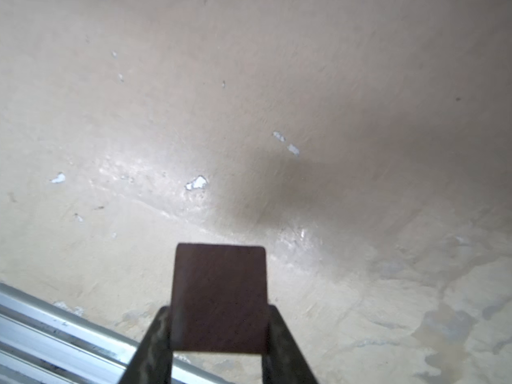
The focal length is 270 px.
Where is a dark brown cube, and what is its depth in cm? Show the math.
Position in the image: (220, 273)
Opposite edges: (171, 296), (267, 300)
Span in the image = sqrt((267 - 171)^2 + (300 - 296)^2) = 96 px
Real span ≈ 2.9 cm
Depth = focal length * real span / span in the image = 270 * 2.9 / 96 = 8.2 cm
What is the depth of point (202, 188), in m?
0.145
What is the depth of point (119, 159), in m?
0.148
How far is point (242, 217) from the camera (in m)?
0.146
